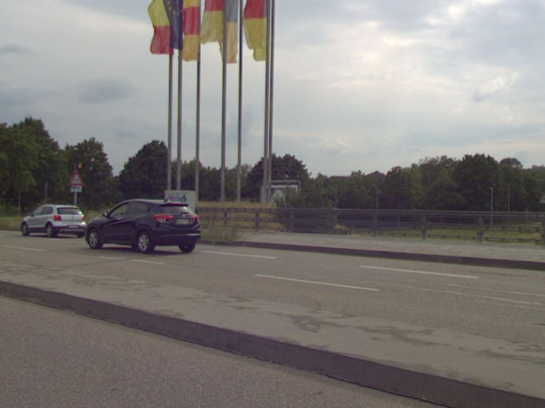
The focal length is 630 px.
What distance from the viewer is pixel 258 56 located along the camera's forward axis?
48558mm

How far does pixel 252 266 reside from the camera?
13.1 meters

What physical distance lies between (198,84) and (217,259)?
3913cm

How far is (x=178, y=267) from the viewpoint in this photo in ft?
39.9

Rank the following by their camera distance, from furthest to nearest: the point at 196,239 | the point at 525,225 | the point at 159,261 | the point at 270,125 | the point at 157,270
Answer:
1. the point at 270,125
2. the point at 525,225
3. the point at 196,239
4. the point at 159,261
5. the point at 157,270

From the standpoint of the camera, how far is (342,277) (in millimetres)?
11423

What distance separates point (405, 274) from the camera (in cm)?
1242

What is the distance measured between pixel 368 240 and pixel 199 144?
3242 centimetres

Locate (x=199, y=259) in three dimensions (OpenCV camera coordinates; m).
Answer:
(-1.69, 1.24, 14.61)

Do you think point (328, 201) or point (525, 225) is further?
point (328, 201)

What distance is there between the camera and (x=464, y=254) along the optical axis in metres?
17.1

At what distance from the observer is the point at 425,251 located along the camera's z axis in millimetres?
17995

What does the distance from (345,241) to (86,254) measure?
9.21 metres

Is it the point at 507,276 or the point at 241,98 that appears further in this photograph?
the point at 241,98

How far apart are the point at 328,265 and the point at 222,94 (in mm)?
31904

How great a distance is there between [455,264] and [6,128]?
70.6 metres

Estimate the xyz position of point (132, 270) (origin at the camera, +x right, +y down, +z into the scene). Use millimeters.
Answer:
(-2588, 1186, 11614)

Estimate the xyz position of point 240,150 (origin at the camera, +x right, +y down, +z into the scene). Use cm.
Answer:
(-263, -438, 5240)

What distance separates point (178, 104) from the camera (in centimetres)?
4546

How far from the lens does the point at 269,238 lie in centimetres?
2250

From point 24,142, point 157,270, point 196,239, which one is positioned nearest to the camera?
point 157,270

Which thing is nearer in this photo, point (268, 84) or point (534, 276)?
point (534, 276)

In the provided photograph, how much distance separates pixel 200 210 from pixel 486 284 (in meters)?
8.52
